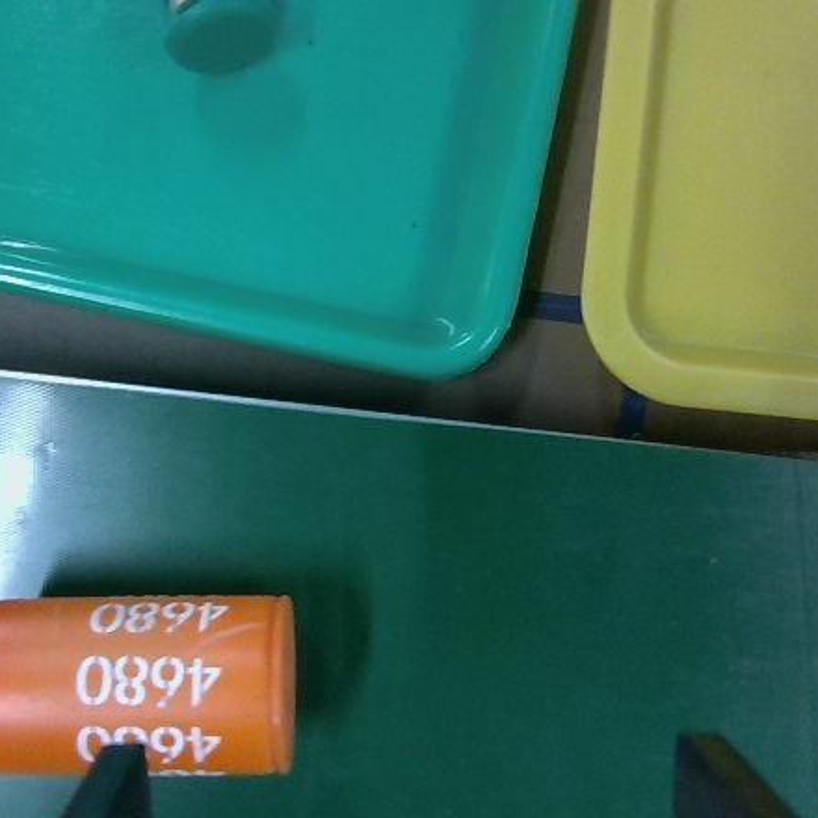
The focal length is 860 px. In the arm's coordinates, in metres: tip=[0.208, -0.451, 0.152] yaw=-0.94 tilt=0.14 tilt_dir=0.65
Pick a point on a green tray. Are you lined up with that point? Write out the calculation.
Green tray: pixel (324, 199)
Spot straight below the gripper: (386, 657)
Offset right in the image ≈ -0.016 m
Offset up in the image ≈ 0.150 m
Image right, in the arm's axes = (cos(yaw), sin(yaw)) = (cos(-0.94), sin(-0.94)) = (0.590, -0.808)
Image up, in the arm's axes = (-sin(yaw), cos(yaw)) = (0.808, 0.590)
Move = offset right × image right + offset up × image up = -0.016 × (0.590, -0.808) + 0.150 × (0.808, 0.590) = (0.112, 0.101) m
Target = tip + move = (0.208, -0.451) + (0.112, 0.101) = (0.320, -0.350) m
Length of the move = √(0.112² + 0.101²) = 0.151 m
Lined up (within 0.02 m)? 0.151 ≥ 0.02, so no
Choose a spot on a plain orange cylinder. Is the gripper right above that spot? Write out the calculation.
Plain orange cylinder: pixel (186, 677)
Spot straight below the gripper: (386, 657)
Offset right in the image ≈ -0.047 m
Offset up in the image ≈ 0.006 m, after correcting for the viewing angle (in raw pixels, the point is below the landing spot)
Image right, in the arm's axes = (cos(yaw), sin(yaw)) = (cos(-0.94), sin(-0.94)) = (0.590, -0.808)
Image up, in the arm's axes = (-sin(yaw), cos(yaw)) = (0.808, 0.590)
Move = offset right × image right + offset up × image up = -0.047 × (0.590, -0.808) + 0.006 × (0.808, 0.590) = (-0.023, 0.042) m
Target = tip + move = (0.208, -0.451) + (-0.023, 0.042) = (0.185, -0.409) m
Length of the move = √((-0.023)² + 0.042²) = 0.048 m
Lined up (within 0.02 m)? 0.048 ≥ 0.02, so no
